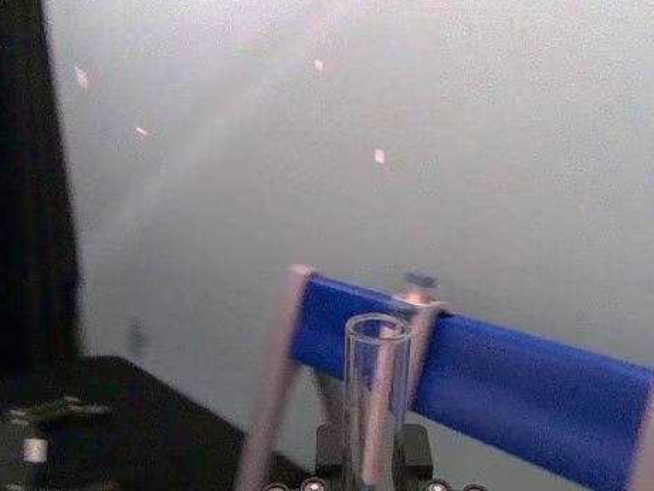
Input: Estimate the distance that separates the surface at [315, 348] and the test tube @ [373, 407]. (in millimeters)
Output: 293 mm.
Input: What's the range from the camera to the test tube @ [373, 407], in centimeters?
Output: 13.7 cm.
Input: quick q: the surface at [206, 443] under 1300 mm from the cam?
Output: Yep.
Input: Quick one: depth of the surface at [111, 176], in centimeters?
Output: 88.6 cm.
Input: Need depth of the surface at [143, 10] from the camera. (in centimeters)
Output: 75.8 cm.
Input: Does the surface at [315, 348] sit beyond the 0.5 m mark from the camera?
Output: Nope.
